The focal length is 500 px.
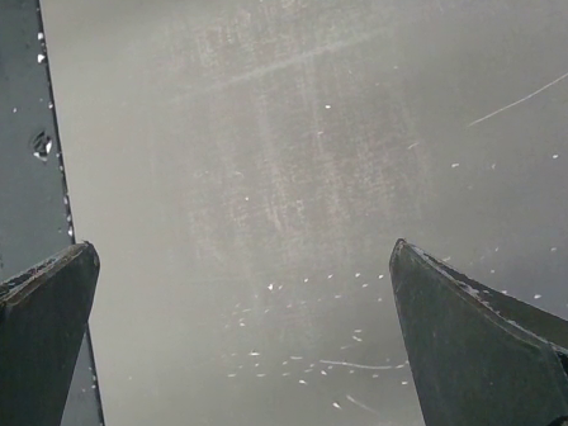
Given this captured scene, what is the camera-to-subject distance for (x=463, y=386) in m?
0.104

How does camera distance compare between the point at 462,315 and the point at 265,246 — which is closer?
the point at 462,315

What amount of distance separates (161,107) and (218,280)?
12.0 centimetres

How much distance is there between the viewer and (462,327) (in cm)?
10.4

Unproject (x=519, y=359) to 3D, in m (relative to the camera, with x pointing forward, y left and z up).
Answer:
(0.083, -0.038, -0.024)

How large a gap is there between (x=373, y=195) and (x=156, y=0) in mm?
197

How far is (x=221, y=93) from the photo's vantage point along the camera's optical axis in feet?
1.020

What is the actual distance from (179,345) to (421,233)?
0.534ft

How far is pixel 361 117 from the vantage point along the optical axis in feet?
0.938

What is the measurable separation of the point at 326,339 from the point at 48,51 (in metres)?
0.281

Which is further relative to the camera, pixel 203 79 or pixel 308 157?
pixel 203 79

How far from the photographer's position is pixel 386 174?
0.281 m

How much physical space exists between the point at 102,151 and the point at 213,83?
0.305 ft

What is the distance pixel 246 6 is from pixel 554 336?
0.277 m

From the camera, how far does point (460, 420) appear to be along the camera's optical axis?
0.106 m

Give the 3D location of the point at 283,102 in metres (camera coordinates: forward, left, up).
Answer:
(0.299, 0.001, 0.067)

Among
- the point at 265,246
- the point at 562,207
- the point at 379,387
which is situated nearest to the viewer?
the point at 562,207

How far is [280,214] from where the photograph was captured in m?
0.298

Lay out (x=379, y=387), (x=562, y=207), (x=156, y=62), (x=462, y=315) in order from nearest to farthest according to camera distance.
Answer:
1. (x=462, y=315)
2. (x=562, y=207)
3. (x=379, y=387)
4. (x=156, y=62)

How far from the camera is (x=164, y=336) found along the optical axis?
1.039 feet

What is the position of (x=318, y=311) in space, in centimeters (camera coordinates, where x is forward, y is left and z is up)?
(29.0, -2.0, -5.6)

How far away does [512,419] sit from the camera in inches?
3.37

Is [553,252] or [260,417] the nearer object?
[553,252]
